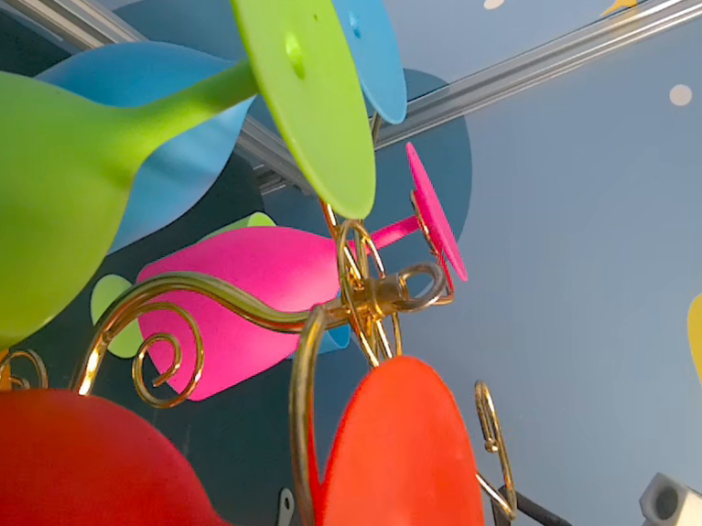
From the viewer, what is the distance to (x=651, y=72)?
2.650ft

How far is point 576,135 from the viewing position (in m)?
0.832

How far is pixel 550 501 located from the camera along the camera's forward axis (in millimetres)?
789

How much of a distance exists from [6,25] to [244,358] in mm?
381

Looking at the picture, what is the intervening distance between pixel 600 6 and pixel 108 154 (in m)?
0.784

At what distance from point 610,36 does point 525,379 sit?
43.0 cm

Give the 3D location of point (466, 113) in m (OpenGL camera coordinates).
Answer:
(0.163, 0.195, -0.887)

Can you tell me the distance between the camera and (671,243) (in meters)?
0.778

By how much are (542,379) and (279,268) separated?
565mm

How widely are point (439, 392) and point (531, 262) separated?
2.409 feet

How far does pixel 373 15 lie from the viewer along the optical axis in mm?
246

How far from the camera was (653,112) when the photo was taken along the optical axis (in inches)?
31.59

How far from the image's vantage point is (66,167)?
5.70 inches

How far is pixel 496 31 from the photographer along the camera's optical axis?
0.778 meters

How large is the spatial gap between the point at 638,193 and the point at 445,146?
25.9 centimetres

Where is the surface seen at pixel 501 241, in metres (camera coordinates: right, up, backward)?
(0.203, 0.025, -0.851)

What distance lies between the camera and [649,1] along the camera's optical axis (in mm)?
790

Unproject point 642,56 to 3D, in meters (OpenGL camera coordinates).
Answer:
(0.376, 0.248, -0.814)
